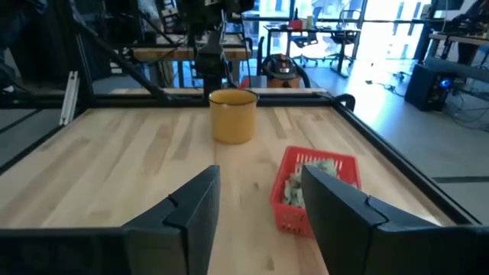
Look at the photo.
Side of the red basket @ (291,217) with respect to the end effector: left or right? right
What's the approach distance from the fingertips to the red basket? 16 centimetres
